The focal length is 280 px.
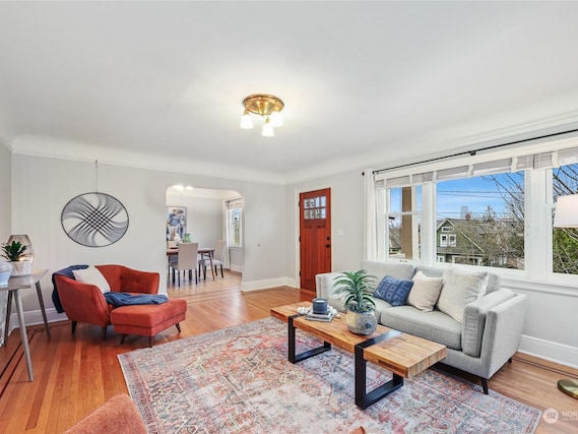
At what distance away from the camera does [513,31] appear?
166cm

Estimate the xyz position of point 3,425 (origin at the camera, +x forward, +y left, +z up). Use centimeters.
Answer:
(181, 179, -131)

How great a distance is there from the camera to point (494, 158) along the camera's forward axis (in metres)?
3.00

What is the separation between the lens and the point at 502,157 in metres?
2.94

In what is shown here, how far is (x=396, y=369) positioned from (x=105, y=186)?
4.34 metres

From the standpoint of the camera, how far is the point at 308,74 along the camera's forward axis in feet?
7.07

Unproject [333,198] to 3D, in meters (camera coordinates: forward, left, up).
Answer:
(4.99, -0.80, 0.32)

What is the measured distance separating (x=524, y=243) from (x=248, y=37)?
323 centimetres

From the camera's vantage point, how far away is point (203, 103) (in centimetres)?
264

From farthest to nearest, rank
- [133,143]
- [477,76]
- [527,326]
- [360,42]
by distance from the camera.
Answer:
[133,143] → [527,326] → [477,76] → [360,42]

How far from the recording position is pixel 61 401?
2042 millimetres

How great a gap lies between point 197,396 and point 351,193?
3528mm

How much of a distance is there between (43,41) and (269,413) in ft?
9.19

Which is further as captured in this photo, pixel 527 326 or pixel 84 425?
pixel 527 326

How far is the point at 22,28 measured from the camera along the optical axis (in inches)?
66.9

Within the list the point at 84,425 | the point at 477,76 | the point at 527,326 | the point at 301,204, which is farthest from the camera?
the point at 301,204

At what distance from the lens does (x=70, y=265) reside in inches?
153

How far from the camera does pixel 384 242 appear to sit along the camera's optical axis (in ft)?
13.8

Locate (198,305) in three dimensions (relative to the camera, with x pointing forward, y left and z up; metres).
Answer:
(4.51, 1.43, -1.40)

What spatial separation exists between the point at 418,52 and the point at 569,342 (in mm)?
2884

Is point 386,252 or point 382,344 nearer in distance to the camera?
point 382,344

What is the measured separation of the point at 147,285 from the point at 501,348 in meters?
3.86
